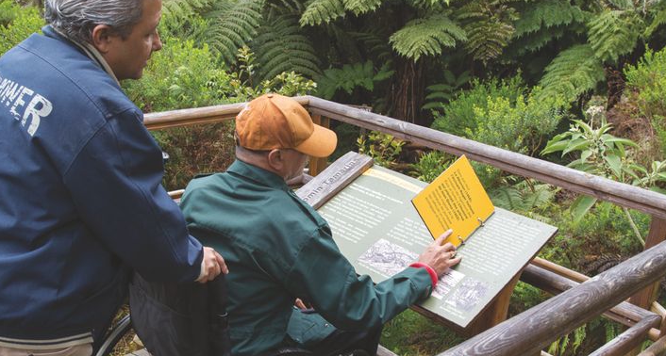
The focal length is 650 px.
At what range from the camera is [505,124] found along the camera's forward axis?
4889 millimetres

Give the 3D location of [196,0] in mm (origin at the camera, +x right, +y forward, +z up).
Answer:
(-1250, 5951, 1629)

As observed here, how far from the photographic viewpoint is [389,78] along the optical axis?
6.83 m

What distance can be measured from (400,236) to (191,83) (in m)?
2.73

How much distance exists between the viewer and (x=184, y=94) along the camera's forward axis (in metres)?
4.75

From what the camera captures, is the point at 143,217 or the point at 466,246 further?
the point at 466,246

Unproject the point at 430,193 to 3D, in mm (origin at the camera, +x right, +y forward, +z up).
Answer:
(345, 2331, -55)

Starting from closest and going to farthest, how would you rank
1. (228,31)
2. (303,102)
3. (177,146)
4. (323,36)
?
(303,102)
(177,146)
(228,31)
(323,36)

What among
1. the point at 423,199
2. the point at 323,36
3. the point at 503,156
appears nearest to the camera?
the point at 423,199

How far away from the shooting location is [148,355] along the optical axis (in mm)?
2934

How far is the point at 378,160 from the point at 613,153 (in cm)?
229

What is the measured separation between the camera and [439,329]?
410 cm

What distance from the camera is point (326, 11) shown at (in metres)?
5.99

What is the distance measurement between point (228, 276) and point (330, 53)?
5.48 meters

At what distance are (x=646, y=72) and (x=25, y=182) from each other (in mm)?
4501

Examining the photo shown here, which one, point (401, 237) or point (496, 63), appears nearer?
point (401, 237)

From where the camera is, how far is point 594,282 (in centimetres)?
176

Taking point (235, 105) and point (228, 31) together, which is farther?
point (228, 31)

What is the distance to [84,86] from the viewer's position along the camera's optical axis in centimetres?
138

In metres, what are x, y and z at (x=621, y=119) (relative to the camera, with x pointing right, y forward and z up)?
(2.10, 4.85, 0.43)

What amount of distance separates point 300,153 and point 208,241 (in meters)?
0.37

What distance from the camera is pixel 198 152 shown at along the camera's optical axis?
15.2 feet

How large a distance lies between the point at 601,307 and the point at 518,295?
2.21 m
